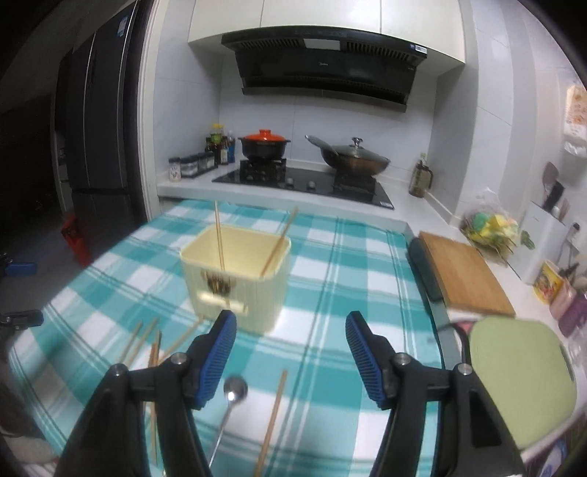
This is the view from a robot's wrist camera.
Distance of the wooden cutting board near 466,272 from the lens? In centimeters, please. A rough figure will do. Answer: ~42 cm.
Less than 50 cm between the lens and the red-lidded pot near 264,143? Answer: Nope.
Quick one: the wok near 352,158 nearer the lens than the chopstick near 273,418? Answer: Nope.
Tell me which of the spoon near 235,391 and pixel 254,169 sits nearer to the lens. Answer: The spoon near 235,391.
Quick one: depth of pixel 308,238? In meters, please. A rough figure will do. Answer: ~0.65 m.
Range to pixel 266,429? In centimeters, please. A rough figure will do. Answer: ~23 cm.
